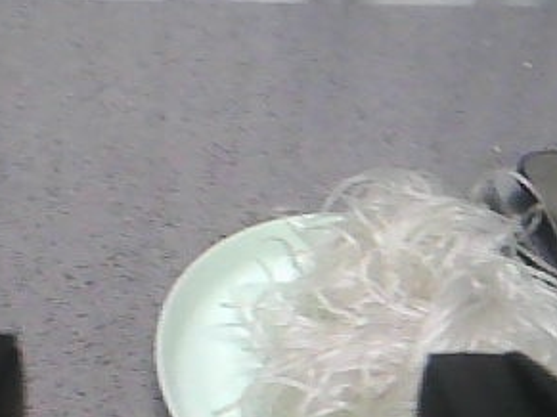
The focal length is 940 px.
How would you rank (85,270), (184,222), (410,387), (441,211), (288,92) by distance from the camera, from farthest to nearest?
(288,92)
(184,222)
(85,270)
(441,211)
(410,387)

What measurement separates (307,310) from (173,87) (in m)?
0.25

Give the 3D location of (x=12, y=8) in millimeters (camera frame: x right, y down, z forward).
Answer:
(-185, -139, 643)

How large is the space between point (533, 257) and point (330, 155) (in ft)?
0.45

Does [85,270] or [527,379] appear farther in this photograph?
[85,270]

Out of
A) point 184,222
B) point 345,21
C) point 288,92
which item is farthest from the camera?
point 345,21

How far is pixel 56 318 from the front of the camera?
16.05 inches

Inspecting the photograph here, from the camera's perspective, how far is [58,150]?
1.677 ft

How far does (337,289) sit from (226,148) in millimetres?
188

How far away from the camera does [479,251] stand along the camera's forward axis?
0.37 metres

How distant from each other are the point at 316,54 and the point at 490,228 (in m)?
0.28

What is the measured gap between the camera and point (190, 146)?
1.742ft

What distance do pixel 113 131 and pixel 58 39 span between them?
118mm

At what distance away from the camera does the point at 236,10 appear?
68.8 centimetres

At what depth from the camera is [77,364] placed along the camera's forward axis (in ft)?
1.27

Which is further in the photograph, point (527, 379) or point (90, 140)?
point (90, 140)

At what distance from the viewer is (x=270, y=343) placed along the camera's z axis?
0.38 meters

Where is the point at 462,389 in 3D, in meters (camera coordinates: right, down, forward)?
(0.020, 0.020, 0.104)

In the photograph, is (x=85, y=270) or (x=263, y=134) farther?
(x=263, y=134)

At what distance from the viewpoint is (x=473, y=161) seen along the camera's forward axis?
555mm

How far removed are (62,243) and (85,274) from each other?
0.03 m

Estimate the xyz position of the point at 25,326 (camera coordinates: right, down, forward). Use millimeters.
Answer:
(-109, 51, 401)

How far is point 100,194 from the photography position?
1.588 ft
